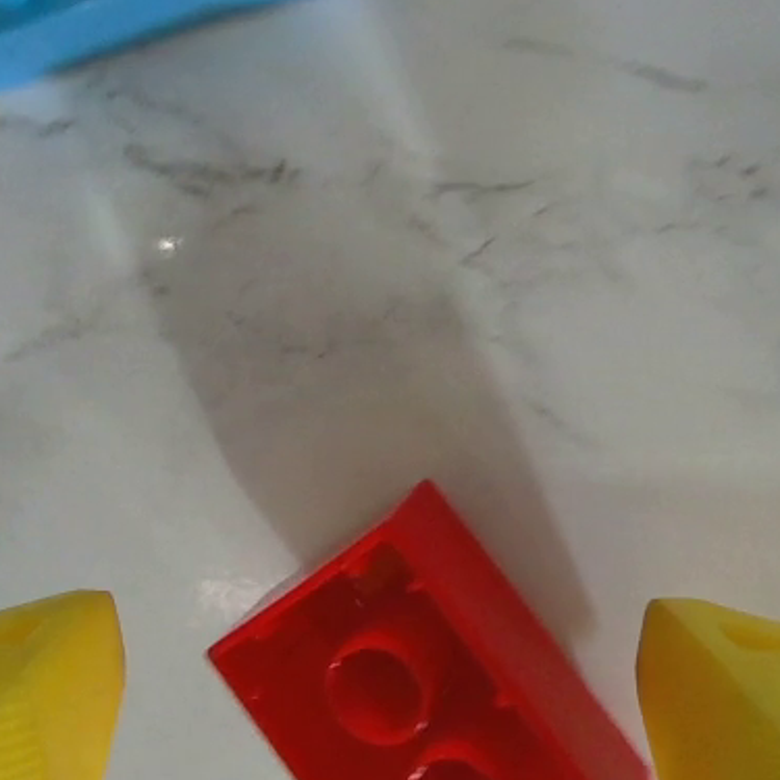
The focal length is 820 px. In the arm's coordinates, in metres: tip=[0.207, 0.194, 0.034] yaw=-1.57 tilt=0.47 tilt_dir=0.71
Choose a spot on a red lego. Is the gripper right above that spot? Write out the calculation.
Red lego: pixel (402, 679)
Where the gripper would land: (393, 622)
Offset right in the image ≈ 0.001 m
Offset up in the image ≈ -0.007 m
Image right, in the arm's axes = (cos(yaw), sin(yaw)) = (cos(-1.57), sin(-1.57)) = (0.001, -1.000)
Image up, in the arm's axes = (-sin(yaw), cos(yaw)) = (1.000, 0.001)
Move = offset right × image right + offset up × image up = 0.001 × (0.001, -1.000) + (-0.007) × (1.000, 0.001) = (-0.007, -0.001) m
Goal = tip + move = (0.207, 0.194) + (-0.007, -0.001) = (0.200, 0.193) m
Length of the move = √((-0.007)² + (-0.001)²) = 0.007 m
Lined up (within 0.02 m)? 0.007 < 0.02, so yes
